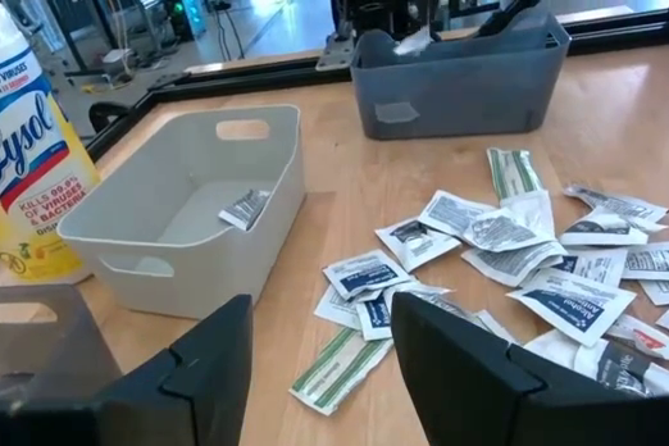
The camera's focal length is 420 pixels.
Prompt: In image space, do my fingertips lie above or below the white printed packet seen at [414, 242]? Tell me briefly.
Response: The fingertips appear below the white printed packet seen at [414, 242] in the picture.

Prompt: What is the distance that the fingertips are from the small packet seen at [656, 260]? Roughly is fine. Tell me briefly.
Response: 10 inches from the fingertips.

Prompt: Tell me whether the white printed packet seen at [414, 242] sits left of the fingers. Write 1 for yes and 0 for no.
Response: 0

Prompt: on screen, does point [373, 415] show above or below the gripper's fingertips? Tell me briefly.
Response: In the photo, point [373, 415] is below the gripper's fingertips.

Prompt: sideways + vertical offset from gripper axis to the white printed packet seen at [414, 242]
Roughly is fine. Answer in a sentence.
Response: Go 4 inches to the right and 2 inches down.

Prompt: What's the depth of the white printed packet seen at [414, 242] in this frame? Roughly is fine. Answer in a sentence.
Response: That's 12 inches.

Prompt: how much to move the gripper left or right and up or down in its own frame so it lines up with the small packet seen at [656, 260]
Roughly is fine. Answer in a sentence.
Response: The sideways and vertical offset from the gripper's axis to the small packet seen at [656, 260] is 9 inches to the right and 2 inches down.

